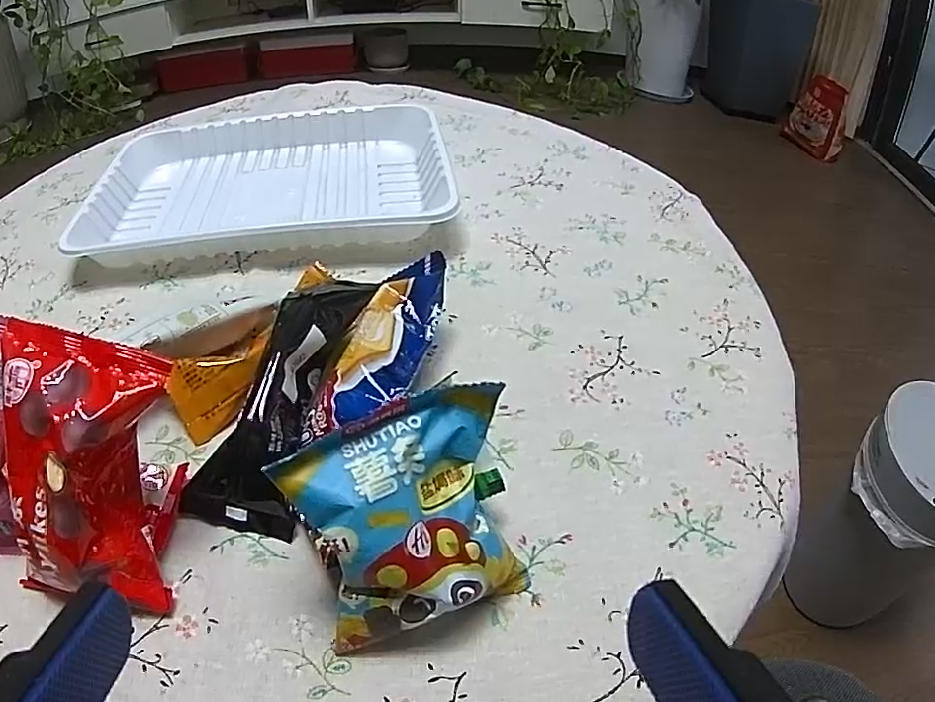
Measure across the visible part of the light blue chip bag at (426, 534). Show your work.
True size: about 7.0 cm
Opposite edges: (380, 414), (455, 610)
Apparent size = sqrt((455 - 380)^2 + (610 - 414)^2) = 210 px
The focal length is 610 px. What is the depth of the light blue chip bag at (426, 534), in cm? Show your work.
Depth = focal length * true size / apparent size = 610 * 7.0 / 210 = 20.3 cm
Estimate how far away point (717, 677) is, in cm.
7.2
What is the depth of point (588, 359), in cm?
31.2
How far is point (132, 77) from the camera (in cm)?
178.2
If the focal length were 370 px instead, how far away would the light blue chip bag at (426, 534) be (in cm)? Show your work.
Depth = focal length * true size / apparent size = 370 * 7.0 / 210 = 12.3 cm
